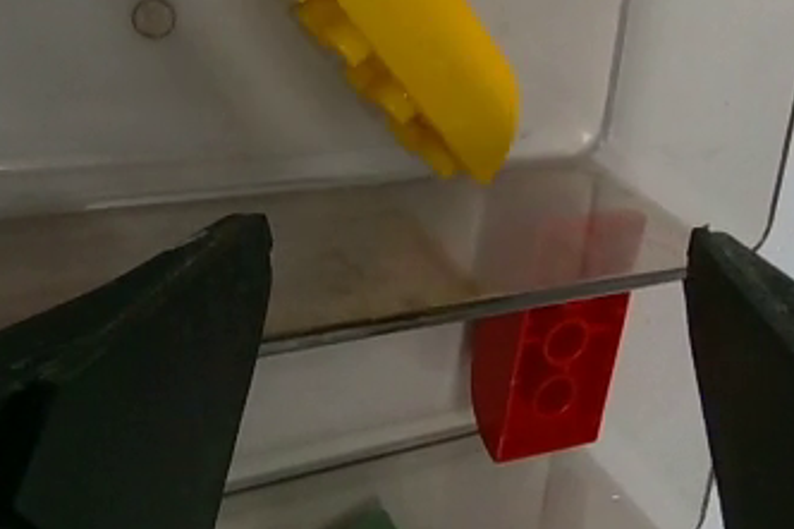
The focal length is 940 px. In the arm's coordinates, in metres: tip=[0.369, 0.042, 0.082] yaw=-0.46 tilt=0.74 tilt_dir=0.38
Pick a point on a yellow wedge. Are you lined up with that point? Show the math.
Yellow wedge: pixel (386, 32)
Where the gripper would land if lowered vertically: (318, 119)
Error right in the picture: about 0.003 m
Error up in the picture: about 0.026 m
Picture right, in the arm's axes = (cos(yaw), sin(yaw)) = (cos(-0.46), sin(-0.46)) = (0.896, -0.444)
Picture up, in the arm's axes = (-sin(yaw), cos(yaw)) = (0.444, 0.896)
Move = error right * picture right + error up * picture up = 0.003 * (0.896, -0.444) + 0.026 * (0.444, 0.896) = (0.014, 0.022) m
Goal = tip + move = (0.369, 0.042) + (0.014, 0.022) = (0.383, 0.064) m
Length of the move = sqrt(0.014^2 + 0.022^2) = 0.026 m
Lined up (within 0.02 m)? 0.026 >= 0.02, so no
